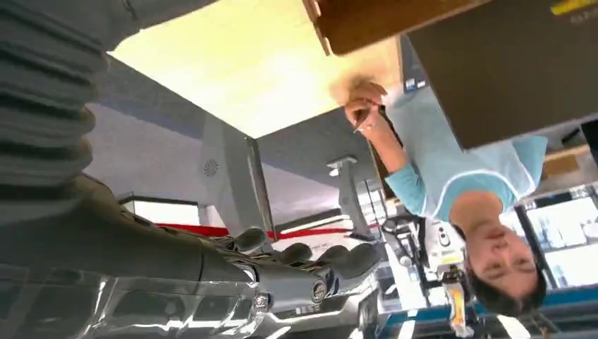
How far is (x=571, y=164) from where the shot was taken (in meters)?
2.384

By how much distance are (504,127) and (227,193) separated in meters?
1.312

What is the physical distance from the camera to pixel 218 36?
0.393 meters

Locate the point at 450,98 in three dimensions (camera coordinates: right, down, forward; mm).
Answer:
(161, -78, 325)

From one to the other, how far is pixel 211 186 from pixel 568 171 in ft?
8.998

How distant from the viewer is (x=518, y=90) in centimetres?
30.4

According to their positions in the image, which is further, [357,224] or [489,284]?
[357,224]

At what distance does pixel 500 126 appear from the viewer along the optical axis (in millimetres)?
300

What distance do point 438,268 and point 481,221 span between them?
4.791ft

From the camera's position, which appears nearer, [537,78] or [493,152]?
[537,78]

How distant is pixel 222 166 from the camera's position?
1.515 m

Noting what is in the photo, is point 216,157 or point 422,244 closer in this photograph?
point 216,157

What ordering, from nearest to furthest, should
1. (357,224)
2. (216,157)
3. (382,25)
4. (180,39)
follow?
1. (382,25)
2. (180,39)
3. (216,157)
4. (357,224)

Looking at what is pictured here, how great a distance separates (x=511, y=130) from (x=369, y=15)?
178 millimetres

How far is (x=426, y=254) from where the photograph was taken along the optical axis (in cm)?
215.6

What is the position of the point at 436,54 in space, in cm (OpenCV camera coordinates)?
(15.6, -13.2, 34.3)

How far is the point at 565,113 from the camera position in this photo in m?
0.284

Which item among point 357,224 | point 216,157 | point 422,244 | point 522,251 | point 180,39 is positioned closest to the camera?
point 180,39

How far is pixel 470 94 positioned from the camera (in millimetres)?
318

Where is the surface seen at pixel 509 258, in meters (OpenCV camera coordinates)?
(0.520, 0.216, 0.748)

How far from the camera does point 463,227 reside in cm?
87.1

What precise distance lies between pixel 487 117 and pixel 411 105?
701mm

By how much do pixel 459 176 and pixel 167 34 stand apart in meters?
0.821
